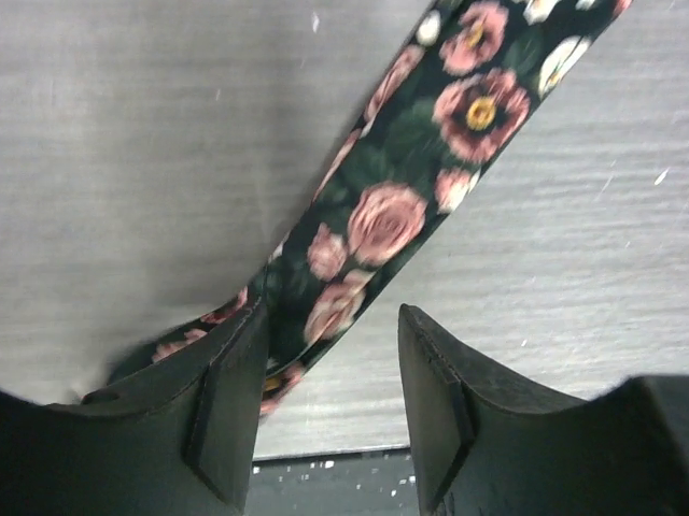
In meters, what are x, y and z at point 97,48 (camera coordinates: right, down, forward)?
(-0.065, -0.055, 0.120)

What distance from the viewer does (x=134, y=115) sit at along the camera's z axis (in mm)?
130

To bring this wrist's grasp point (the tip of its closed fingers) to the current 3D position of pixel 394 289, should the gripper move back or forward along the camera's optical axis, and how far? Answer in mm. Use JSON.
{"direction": "forward", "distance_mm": 21}

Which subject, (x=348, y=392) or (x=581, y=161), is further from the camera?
(x=348, y=392)

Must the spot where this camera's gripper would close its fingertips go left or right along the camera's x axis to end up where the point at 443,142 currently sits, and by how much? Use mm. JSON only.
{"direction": "right", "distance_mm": 34}

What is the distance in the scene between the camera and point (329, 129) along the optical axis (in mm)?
139

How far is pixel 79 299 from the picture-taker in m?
0.156

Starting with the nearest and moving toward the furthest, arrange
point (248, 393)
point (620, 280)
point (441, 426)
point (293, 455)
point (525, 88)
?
point (441, 426) < point (248, 393) < point (525, 88) < point (620, 280) < point (293, 455)

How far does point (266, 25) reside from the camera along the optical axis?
12.3 cm

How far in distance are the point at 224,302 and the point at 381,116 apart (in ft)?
0.272

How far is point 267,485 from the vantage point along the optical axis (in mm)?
215

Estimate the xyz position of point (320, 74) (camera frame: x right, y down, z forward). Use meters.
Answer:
(-0.007, -0.052, 0.131)

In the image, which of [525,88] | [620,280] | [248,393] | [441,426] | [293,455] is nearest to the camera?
[441,426]

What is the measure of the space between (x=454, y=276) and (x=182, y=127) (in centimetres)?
10.4

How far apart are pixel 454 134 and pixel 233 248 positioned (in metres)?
0.079

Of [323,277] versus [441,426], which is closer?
[441,426]

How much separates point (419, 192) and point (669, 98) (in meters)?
0.085

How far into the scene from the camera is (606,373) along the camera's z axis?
0.206m

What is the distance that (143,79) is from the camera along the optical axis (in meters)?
0.125

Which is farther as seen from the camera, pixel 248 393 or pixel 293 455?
pixel 293 455

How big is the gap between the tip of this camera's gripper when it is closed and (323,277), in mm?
13

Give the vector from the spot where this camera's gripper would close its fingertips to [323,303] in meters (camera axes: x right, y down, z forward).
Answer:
(-0.003, -0.003, 0.008)

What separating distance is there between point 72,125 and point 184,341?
7.9 cm

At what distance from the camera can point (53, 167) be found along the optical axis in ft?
0.438

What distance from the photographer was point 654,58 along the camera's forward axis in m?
0.140

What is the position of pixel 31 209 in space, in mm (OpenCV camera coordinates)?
(-95, -15, 139)

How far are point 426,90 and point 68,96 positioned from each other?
0.099m
